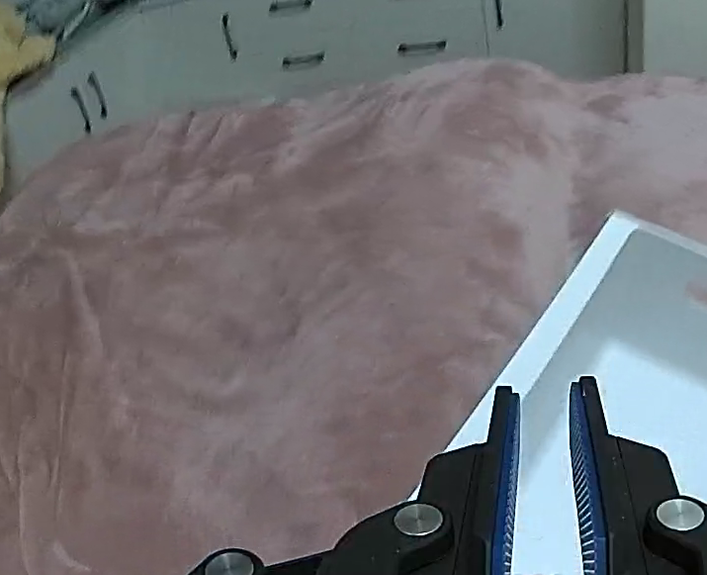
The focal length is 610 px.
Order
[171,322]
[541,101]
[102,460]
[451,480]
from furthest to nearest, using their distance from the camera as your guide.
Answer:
[541,101], [171,322], [102,460], [451,480]

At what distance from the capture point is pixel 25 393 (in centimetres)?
52.5

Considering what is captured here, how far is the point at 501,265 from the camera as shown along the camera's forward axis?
0.42 metres

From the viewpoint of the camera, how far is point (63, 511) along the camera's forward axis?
1.366ft

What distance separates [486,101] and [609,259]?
33.8 cm

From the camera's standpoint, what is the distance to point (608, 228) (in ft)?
1.00

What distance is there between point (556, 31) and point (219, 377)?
1341 millimetres

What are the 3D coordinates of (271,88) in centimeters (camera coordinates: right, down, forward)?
(-26.9, -58.2, 175.8)

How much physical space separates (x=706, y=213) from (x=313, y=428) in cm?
36.1

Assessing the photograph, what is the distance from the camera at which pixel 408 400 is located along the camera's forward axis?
0.35 m

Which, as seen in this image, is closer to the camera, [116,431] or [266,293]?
[116,431]

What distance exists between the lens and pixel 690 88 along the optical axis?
0.63 metres

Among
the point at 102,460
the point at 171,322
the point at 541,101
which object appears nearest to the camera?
the point at 102,460

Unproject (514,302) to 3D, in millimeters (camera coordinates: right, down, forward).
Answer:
(107, 10, 394)

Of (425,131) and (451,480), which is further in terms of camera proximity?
(425,131)

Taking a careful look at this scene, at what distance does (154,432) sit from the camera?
0.45m

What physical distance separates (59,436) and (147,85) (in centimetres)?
157.2

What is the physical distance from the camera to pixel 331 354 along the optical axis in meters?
0.40

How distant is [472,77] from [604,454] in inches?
23.73

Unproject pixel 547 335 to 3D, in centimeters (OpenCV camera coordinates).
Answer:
(8.6, 2.2, 26.3)

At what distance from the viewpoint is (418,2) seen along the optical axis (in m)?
1.47

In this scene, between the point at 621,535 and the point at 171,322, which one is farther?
the point at 171,322

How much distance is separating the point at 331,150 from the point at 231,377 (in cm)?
26.4
